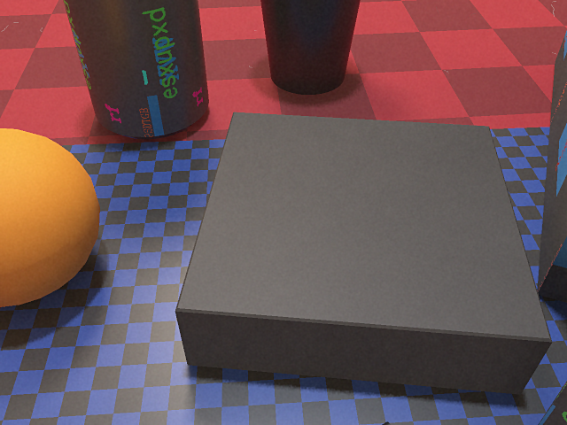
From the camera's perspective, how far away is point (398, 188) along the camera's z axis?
0.759 ft

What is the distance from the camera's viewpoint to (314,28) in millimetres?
317

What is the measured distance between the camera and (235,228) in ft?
0.702

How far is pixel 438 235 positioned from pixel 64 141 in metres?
0.220

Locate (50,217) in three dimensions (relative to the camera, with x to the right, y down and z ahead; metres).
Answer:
(-0.084, 0.002, 0.200)

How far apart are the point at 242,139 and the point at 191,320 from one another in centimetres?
9.8

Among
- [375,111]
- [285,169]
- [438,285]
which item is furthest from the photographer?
[375,111]

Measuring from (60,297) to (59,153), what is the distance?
63 mm

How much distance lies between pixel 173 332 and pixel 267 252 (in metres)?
0.054

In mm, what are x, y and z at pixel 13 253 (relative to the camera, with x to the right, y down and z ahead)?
(-95, 15, 194)

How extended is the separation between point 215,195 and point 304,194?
0.120 ft

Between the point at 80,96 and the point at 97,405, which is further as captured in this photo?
the point at 80,96

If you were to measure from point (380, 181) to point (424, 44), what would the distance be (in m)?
0.209

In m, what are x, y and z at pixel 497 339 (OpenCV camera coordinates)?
(0.070, 0.042, 0.180)

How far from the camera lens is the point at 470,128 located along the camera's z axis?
26.2cm

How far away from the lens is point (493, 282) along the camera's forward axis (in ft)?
0.639

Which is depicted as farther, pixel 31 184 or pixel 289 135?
pixel 289 135

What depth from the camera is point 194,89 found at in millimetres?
306

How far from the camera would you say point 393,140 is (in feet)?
0.838

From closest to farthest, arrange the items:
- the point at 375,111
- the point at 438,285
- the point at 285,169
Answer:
the point at 438,285 → the point at 285,169 → the point at 375,111

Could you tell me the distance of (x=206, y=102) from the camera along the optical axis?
326 mm

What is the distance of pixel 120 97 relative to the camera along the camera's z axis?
11.47 inches
